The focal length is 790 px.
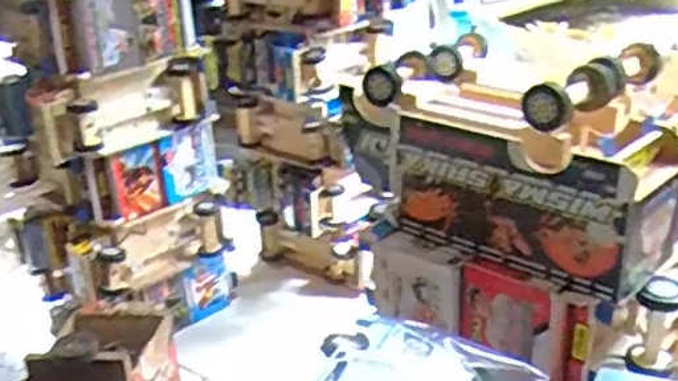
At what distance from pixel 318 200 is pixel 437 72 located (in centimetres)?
40.0

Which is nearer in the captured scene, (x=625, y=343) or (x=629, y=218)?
(x=629, y=218)

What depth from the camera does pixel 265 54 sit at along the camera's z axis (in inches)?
60.78

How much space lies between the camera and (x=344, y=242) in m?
1.565

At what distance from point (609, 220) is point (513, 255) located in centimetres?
14.4

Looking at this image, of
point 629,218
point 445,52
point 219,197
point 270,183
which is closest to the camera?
point 629,218

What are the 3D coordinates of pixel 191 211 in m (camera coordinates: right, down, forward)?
(-0.269, 0.037, 1.432)

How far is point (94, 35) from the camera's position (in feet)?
4.055

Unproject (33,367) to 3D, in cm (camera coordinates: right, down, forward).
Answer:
(-42.3, 24.5, 108.2)

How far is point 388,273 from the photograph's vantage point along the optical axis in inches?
44.95

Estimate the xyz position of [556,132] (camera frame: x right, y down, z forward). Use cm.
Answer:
(27.1, -7.1, 99.1)

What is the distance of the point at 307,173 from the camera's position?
5.059 feet

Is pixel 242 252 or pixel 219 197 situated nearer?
pixel 219 197

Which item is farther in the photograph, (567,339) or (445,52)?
(445,52)

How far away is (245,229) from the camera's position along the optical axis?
1776 millimetres

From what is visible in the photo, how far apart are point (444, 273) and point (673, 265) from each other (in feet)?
1.211

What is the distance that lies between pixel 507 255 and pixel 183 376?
600 mm

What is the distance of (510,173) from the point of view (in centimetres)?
98.2

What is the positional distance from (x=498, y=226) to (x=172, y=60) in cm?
62.4

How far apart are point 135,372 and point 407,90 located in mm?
554

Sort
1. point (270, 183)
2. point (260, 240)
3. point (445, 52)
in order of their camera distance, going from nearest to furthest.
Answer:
1. point (445, 52)
2. point (270, 183)
3. point (260, 240)

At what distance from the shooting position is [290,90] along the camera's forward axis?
144.1cm

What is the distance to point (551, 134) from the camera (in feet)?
3.250
